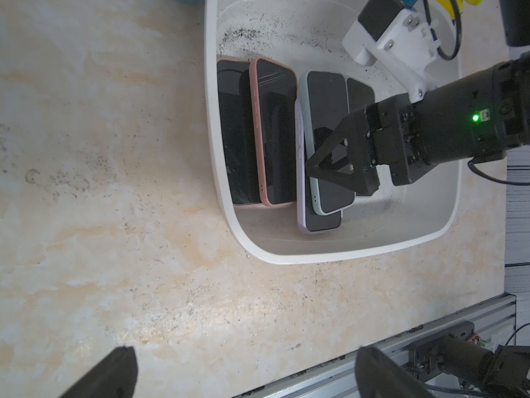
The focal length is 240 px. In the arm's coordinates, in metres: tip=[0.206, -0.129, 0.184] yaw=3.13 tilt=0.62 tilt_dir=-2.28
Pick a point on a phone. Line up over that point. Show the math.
Phone: pixel (271, 77)
Going straight down, the gripper lands at: (168, 265)
Error right in the picture ≈ 0.101 m
Error up in the picture ≈ 0.185 m
Picture right, in the arm's axes = (cos(yaw), sin(yaw)) = (cos(3.13), sin(3.13)) = (-1.000, 0.012)
Picture up, in the arm's axes = (-sin(yaw), cos(yaw)) = (-0.012, -1.000)
Move = error right × picture right + error up × picture up = 0.101 × (-1.000, 0.012) + 0.185 × (-0.012, -1.000) = (-0.103, -0.184) m
New position = tip + move = (0.206, -0.129) + (-0.103, -0.184) = (0.103, -0.313) m
Length of the move = √((-0.103)² + (-0.184)²) = 0.211 m
Lined up already (within 0.02 m)? 0.211 ≥ 0.02, so no
